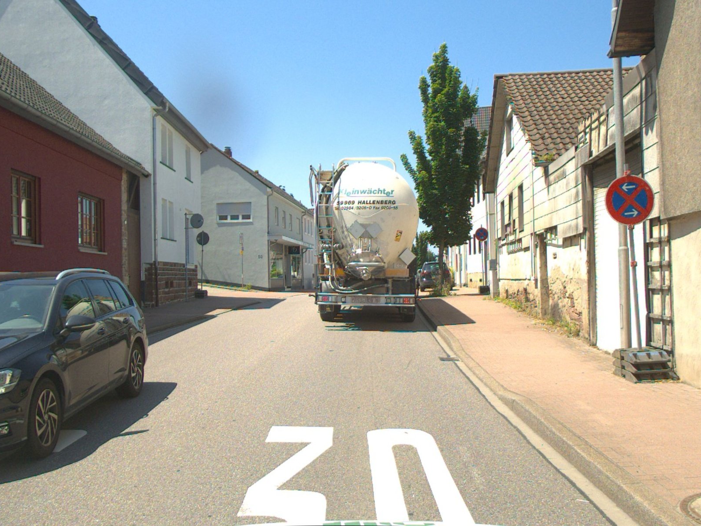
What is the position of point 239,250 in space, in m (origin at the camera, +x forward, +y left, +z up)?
(48.06, 7.56, 0.83)

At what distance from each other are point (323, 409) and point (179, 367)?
4.07m

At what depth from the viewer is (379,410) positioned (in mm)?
7459

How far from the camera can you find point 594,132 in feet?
39.9

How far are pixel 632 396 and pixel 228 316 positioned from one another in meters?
16.4

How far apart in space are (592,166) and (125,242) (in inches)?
592

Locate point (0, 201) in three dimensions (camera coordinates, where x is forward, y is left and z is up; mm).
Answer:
(14000, 6978, 1164)

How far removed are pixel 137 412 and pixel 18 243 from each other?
8781 mm

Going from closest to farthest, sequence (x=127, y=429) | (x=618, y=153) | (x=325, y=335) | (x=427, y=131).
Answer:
(x=127, y=429) < (x=618, y=153) < (x=325, y=335) < (x=427, y=131)

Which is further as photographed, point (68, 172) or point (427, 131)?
point (427, 131)

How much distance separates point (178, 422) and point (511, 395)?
3.68 metres

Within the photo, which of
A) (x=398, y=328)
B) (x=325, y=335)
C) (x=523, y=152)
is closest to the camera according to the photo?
(x=325, y=335)

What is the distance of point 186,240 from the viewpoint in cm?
3067

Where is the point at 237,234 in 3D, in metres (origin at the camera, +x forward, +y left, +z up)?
(48.05, 7.69, 1.87)

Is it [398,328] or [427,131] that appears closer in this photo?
[398,328]

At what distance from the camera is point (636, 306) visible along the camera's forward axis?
34.1 feet

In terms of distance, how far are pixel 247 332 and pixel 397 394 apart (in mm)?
8176

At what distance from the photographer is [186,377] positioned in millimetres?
9715

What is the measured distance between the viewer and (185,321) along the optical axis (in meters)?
19.6

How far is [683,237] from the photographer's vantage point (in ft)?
27.1

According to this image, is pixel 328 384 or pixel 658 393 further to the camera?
pixel 328 384

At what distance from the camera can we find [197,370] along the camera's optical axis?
1044 cm

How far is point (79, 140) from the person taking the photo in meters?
16.8
